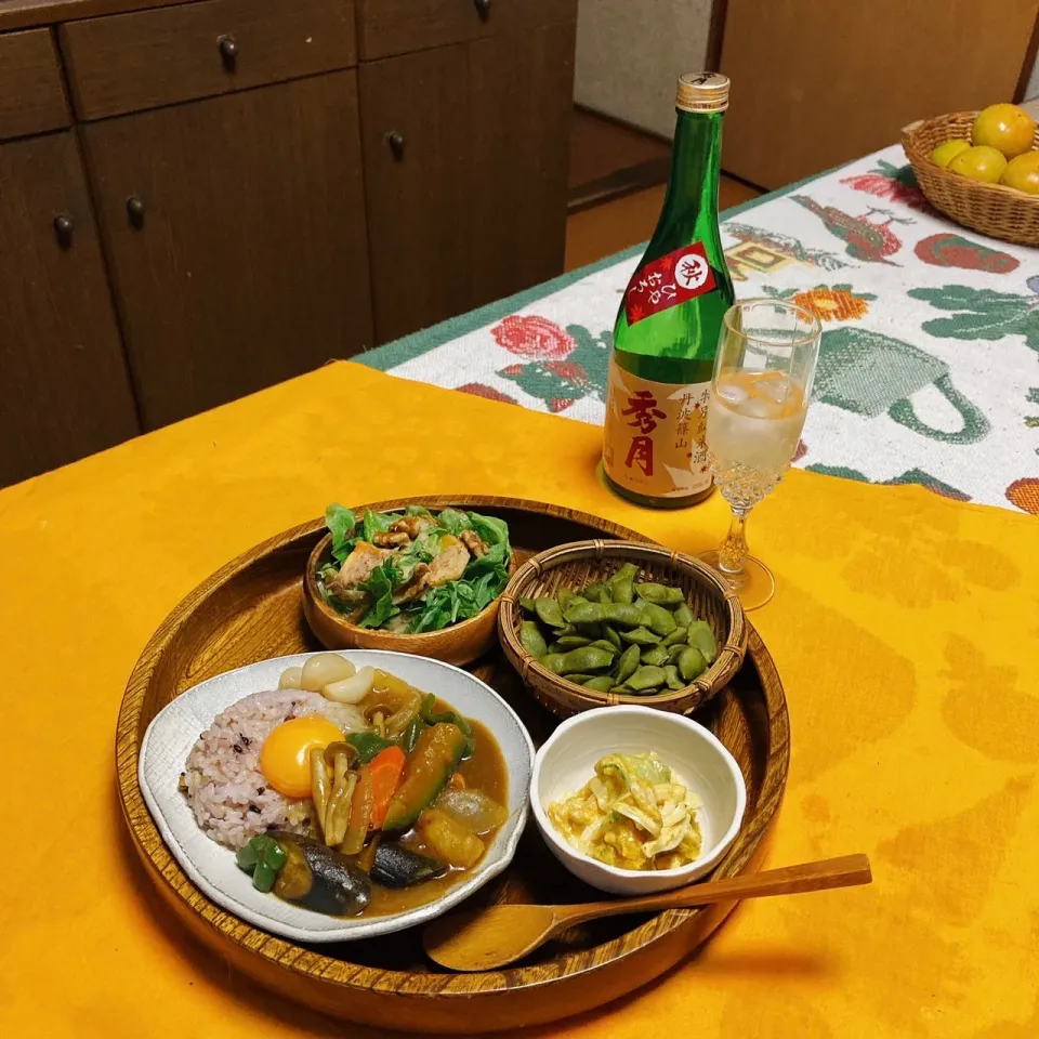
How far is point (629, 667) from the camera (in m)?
0.781
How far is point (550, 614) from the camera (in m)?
0.827
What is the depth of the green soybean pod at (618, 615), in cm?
81.1
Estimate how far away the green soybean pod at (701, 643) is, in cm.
80.5
